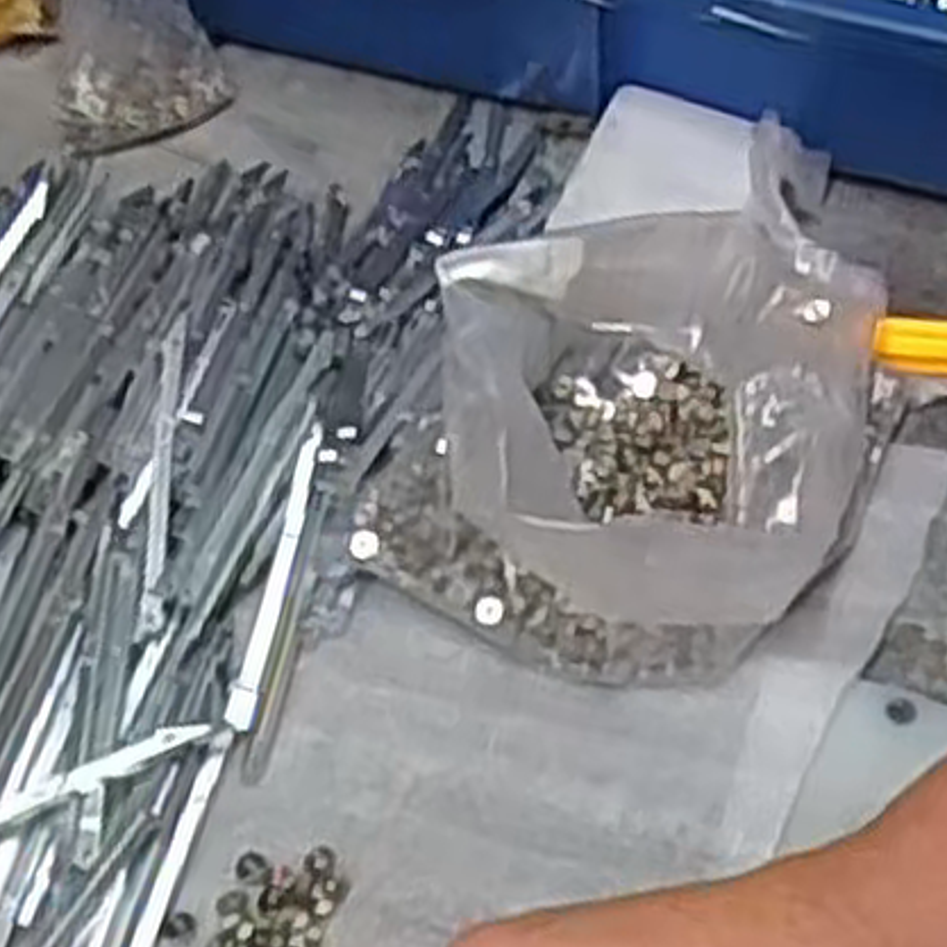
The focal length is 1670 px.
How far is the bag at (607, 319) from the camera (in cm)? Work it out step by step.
Opposite edges: (739, 123), (551, 674)
True size ≈ 15.3 cm
Apparent size = √((739 - 551)² + (674 - 123)²) = 582 px
Depth = focal length × true size / apparent size = 1670 × 15.3 / 582 = 43.9 cm
